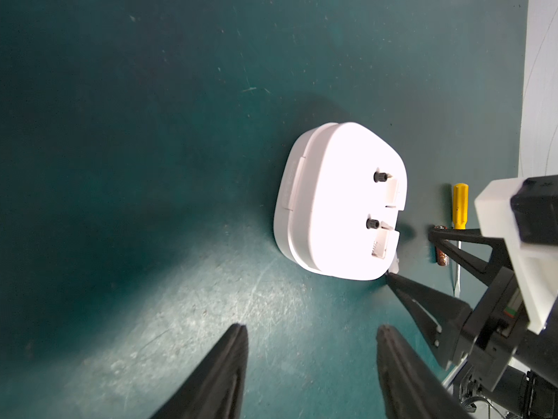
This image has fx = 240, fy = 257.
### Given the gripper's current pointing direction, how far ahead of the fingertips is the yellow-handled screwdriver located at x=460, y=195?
roughly 22.4 cm

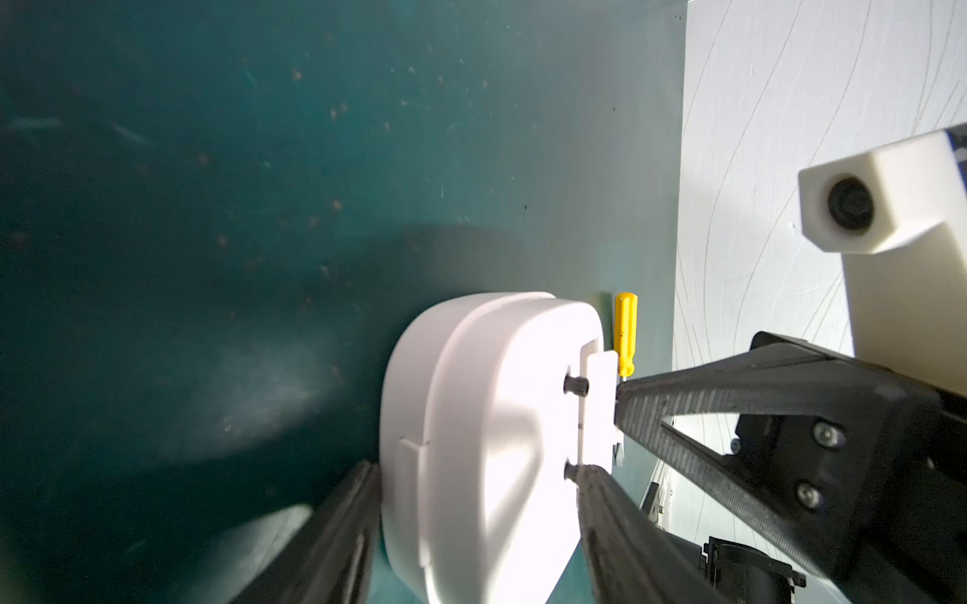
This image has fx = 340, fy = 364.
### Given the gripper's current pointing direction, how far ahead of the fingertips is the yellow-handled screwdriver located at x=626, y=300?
roughly 17.5 cm

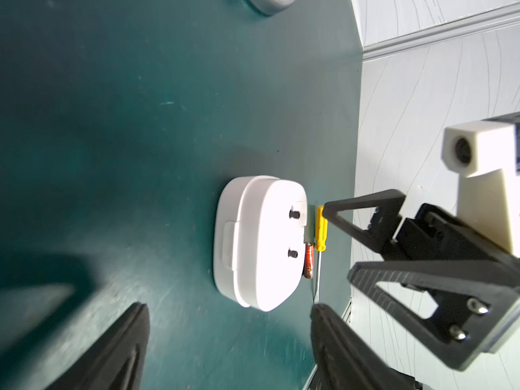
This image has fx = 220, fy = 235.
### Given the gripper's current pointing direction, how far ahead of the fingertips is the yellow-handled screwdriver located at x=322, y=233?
roughly 21.7 cm

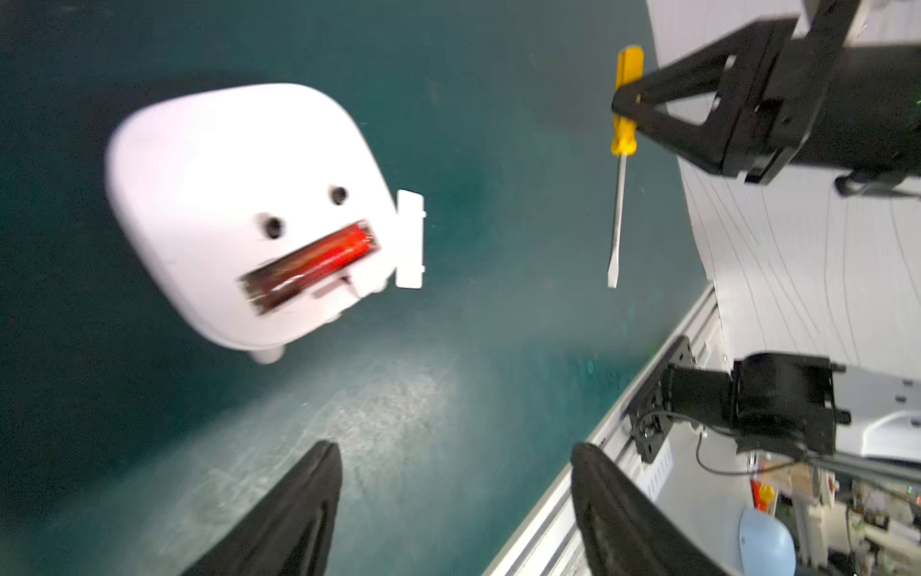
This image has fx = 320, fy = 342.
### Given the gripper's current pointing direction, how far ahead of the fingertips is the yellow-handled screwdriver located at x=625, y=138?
roughly 19.2 cm

